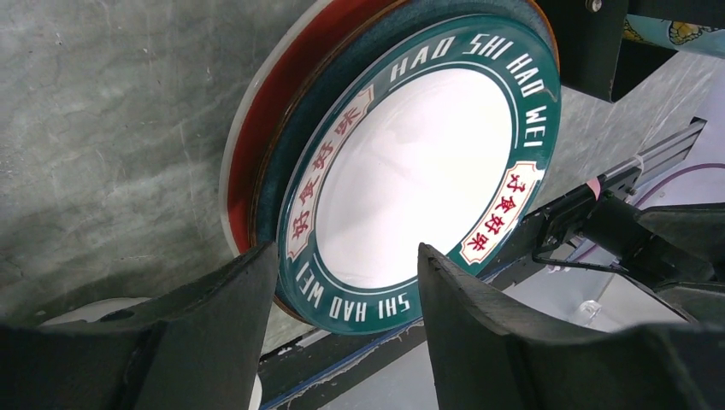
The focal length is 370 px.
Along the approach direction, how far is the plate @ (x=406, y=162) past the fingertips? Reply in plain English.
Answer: Measured along the approach axis, the fingertips are short of the plate @ (x=406, y=162) by 7.0 cm.
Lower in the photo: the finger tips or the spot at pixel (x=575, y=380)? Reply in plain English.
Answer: In the photo, the spot at pixel (x=575, y=380) appears lower than the finger tips.
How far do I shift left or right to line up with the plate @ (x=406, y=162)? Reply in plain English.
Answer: In the left-right direction, the plate @ (x=406, y=162) is displaced from the claw by 3.1 cm right.
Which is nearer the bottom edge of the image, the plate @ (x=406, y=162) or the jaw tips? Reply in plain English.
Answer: The jaw tips are closer to the bottom edge than the plate @ (x=406, y=162).
